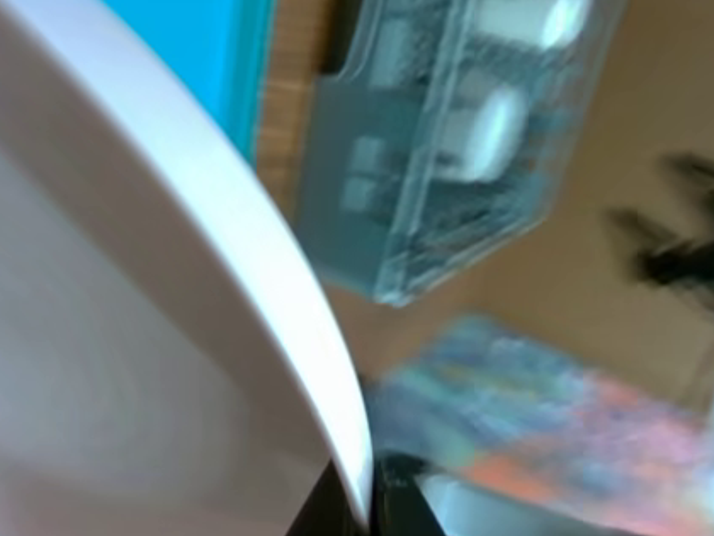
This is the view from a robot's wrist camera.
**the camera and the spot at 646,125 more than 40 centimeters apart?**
Yes.

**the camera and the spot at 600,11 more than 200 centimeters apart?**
No.

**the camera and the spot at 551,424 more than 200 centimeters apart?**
No.

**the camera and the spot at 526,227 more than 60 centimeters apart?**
Yes.

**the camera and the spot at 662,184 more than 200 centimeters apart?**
No.

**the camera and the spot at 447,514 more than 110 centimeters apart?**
No.

